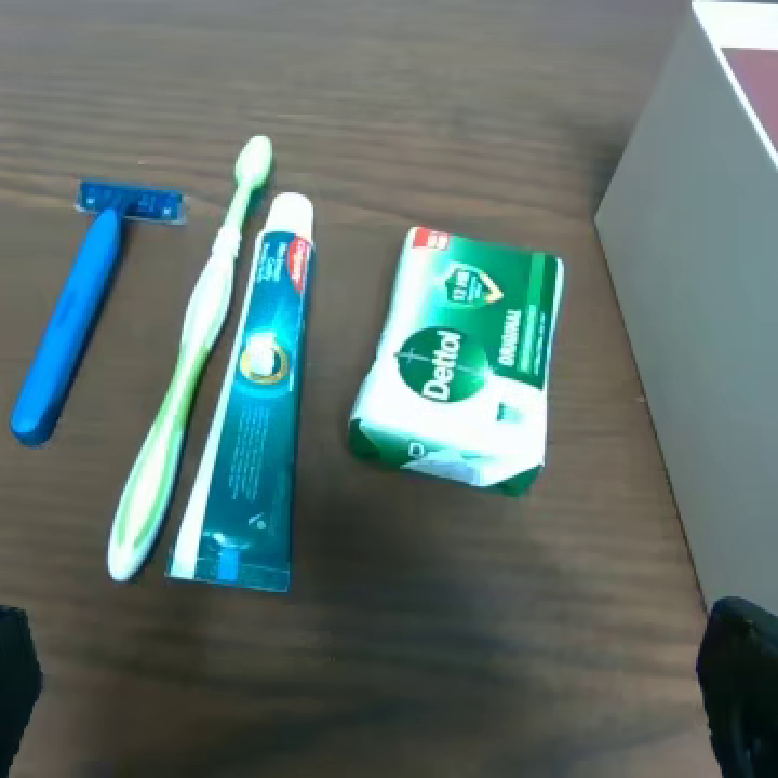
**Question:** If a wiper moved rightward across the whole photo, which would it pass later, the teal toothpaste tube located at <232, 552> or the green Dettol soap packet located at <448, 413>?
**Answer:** the green Dettol soap packet

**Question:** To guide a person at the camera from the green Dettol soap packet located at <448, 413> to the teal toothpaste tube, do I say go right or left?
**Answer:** left

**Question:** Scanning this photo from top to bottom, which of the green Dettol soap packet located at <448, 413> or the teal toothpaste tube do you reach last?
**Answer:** the teal toothpaste tube

